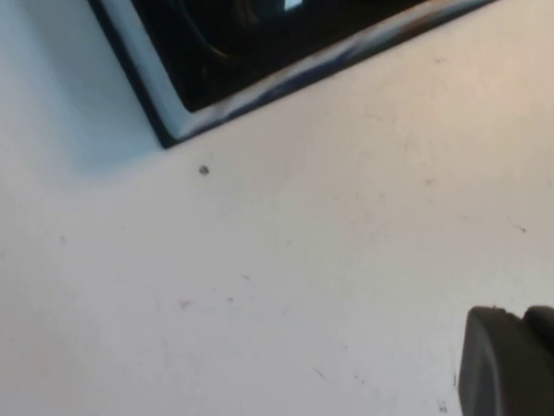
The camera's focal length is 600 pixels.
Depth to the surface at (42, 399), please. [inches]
7.4 inches.
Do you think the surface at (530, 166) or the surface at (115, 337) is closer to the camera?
The surface at (115, 337).
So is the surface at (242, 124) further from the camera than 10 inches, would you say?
No.
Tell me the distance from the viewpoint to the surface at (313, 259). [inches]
8.2 inches.
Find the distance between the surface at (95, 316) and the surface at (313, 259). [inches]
2.9 inches.
